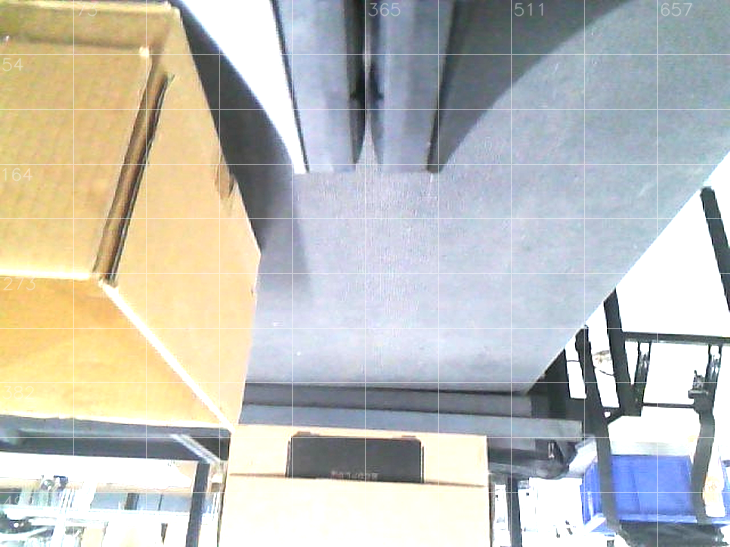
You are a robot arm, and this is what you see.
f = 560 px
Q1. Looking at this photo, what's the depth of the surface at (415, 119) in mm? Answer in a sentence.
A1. The distance between the lens and the surface at (415, 119) is 87 mm.

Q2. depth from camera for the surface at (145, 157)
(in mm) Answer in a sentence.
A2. The camera depth at the surface at (145, 157) is 295 mm.

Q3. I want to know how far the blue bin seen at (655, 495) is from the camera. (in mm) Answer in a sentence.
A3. In camera coordinates, the blue bin seen at (655, 495) has a depth of 1322 mm.

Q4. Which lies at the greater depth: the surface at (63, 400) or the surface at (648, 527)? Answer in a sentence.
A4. In this photo, of the surface at (63, 400) and the surface at (648, 527), the more distant one is the surface at (648, 527).

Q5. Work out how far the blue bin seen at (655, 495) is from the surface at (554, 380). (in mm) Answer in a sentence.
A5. The blue bin seen at (655, 495) and the surface at (554, 380) are 464 mm apart.

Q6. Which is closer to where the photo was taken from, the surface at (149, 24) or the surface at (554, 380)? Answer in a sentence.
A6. Comparing the surface at (149, 24) with the surface at (554, 380), the nearer to the camera is the surface at (149, 24).

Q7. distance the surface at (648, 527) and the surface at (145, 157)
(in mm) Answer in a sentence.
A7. As the crow flies, the surface at (648, 527) to the surface at (145, 157) is 1397 mm.

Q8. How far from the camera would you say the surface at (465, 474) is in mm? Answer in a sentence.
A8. In this image, the depth of the surface at (465, 474) is roughly 955 mm.

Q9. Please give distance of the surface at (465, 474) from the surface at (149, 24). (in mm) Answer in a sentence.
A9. The distance of the surface at (465, 474) from the surface at (149, 24) is about 822 mm.

